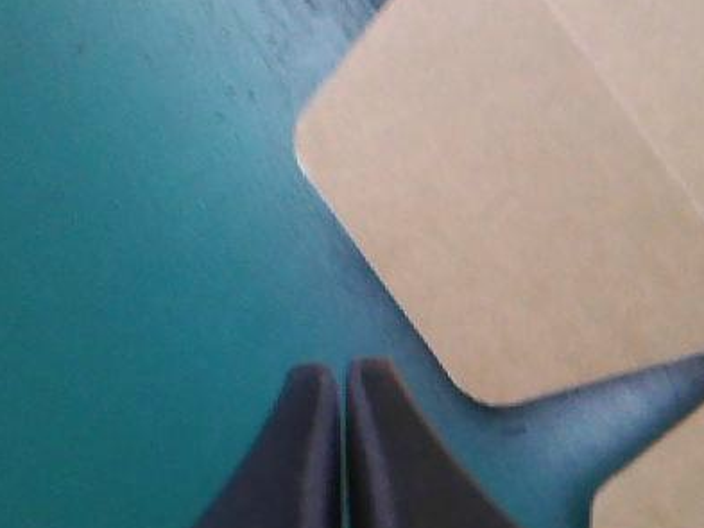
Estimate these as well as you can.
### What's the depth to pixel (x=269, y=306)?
around 362 millimeters

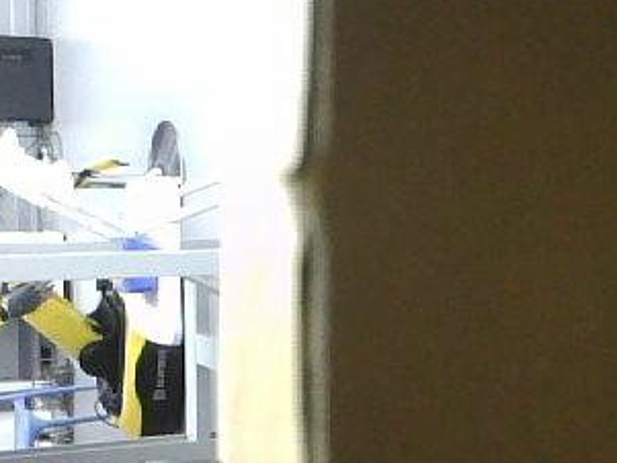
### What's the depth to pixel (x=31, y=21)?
around 4987 millimeters

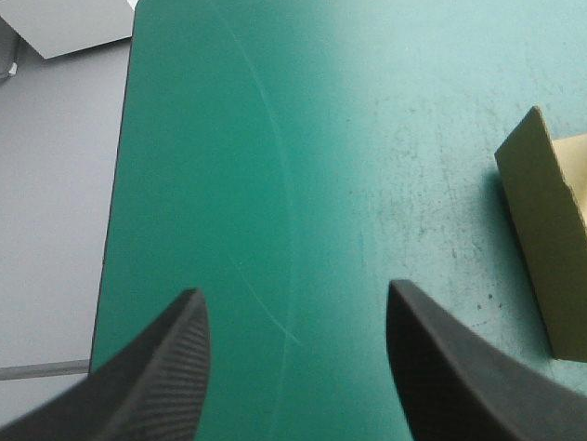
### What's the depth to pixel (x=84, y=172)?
around 1172 millimeters

